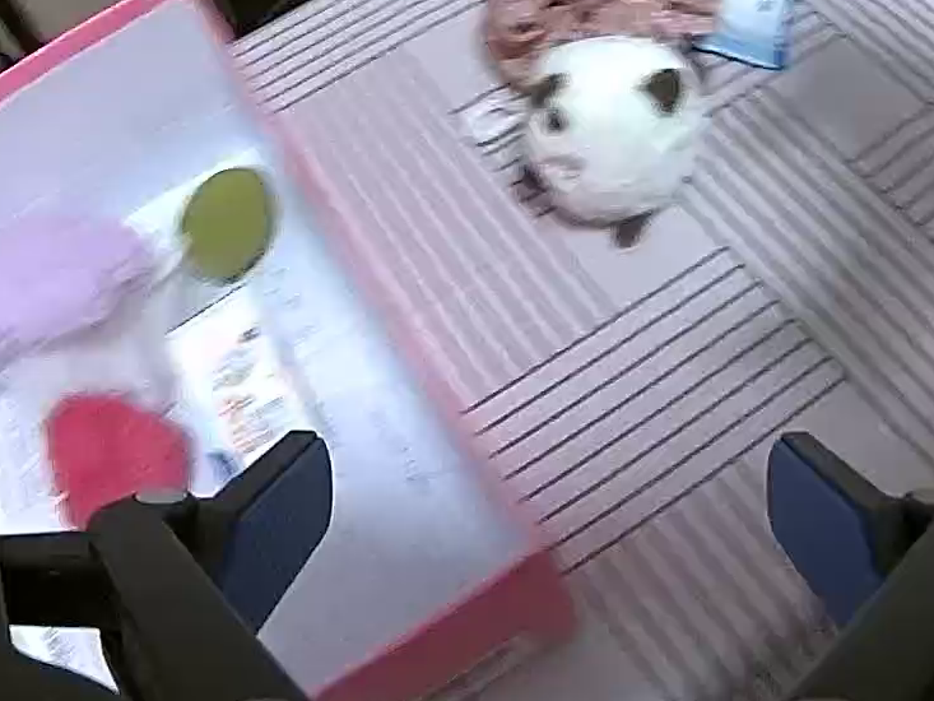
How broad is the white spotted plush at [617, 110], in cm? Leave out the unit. 6.7
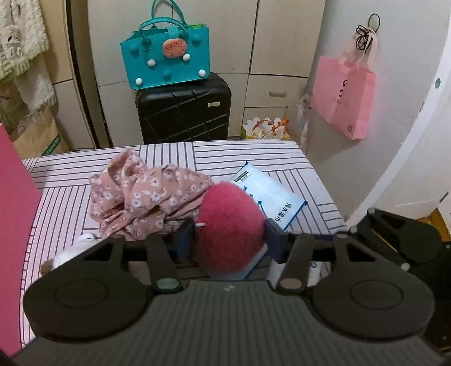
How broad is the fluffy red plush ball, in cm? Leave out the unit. 4.0
